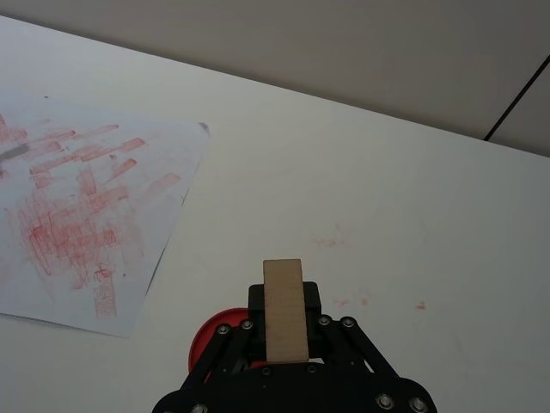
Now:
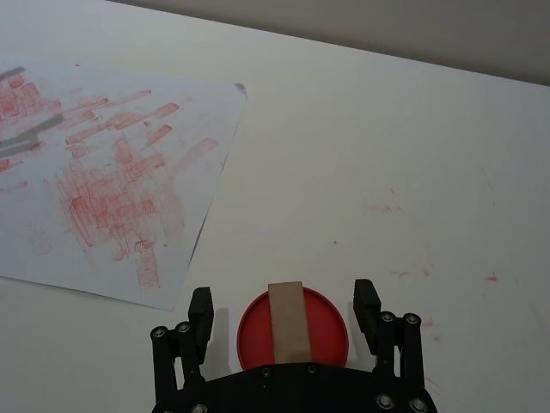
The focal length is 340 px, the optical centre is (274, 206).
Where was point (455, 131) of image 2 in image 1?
[395, 174]
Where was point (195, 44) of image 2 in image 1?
[163, 83]
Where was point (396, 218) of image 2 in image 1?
[340, 252]
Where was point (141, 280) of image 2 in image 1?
[98, 308]
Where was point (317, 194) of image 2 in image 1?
[270, 229]
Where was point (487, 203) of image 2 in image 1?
[419, 239]
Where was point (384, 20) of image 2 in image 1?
[335, 73]
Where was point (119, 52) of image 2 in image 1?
[88, 86]
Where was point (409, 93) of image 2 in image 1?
[356, 138]
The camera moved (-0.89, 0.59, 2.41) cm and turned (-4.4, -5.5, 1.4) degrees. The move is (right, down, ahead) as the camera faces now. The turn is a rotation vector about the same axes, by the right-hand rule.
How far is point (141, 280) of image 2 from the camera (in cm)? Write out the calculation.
Match in image 1: (98, 308)
Lens distortion: small
Without the rotation = (98, 308) rotated by (4.4, 5.5, -1.4) degrees = (143, 280)
Parallax in x = 143 - 141 = 2 px, too small to triangulate
Depth by eye: about 21.8 cm
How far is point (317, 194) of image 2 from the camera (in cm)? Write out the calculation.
Match in image 1: (270, 229)
Lens distortion: small
Without the rotation = (270, 229) rotated by (4.4, 5.5, -1.4) degrees = (303, 203)
Parallax in x = 303 - 317 = -14 px
Pixels from centre = 303 - 274 = 29 px
Depth = (focal length * move right - pixels from centre * move ahead) / parallax = (340 * (-0.89) - 29 * 2.41) / (-14) = (-302.6 - 69.89) / (-14) = -372.49 / (-14) = 26.6 cm
